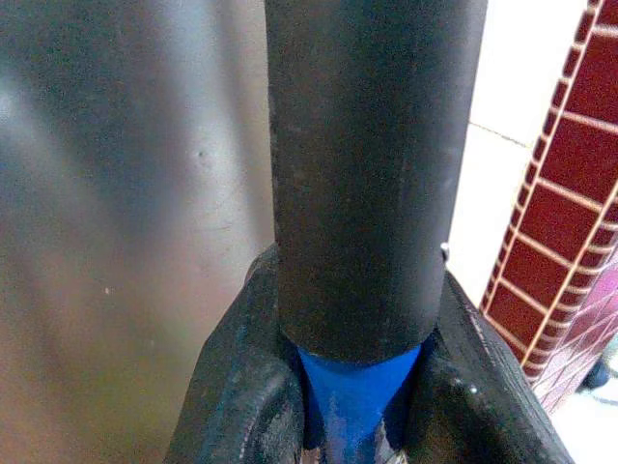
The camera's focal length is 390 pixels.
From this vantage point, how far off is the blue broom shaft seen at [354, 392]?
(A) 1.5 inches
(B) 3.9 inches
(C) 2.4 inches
C
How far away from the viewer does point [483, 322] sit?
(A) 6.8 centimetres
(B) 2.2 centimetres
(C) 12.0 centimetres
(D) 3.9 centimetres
A
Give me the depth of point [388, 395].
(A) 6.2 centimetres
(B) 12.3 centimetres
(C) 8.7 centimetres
A
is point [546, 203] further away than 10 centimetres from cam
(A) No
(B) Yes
B
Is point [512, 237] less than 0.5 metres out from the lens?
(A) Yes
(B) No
A
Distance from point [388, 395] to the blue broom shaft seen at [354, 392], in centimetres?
0.6 centimetres
